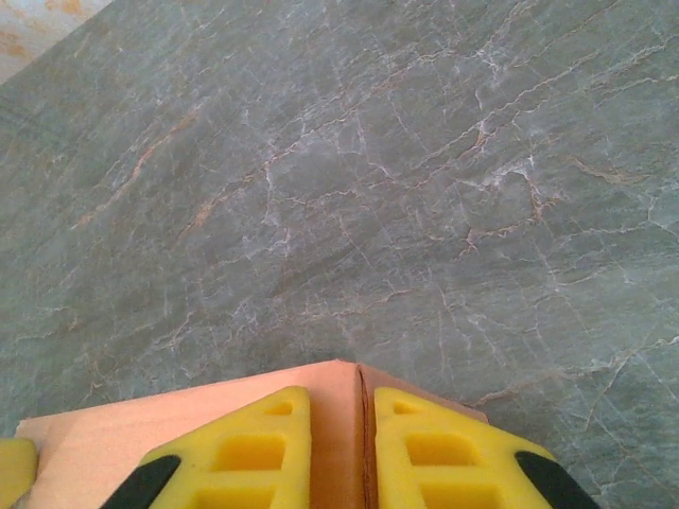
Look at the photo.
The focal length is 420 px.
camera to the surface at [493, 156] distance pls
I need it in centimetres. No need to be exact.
20 centimetres

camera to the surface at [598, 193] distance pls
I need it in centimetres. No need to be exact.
17 centimetres

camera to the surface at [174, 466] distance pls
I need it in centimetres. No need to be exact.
6 centimetres

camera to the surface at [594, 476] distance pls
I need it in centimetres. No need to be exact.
14 centimetres

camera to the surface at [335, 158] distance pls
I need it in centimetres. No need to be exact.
25 centimetres

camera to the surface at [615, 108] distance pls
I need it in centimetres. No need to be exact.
18 centimetres

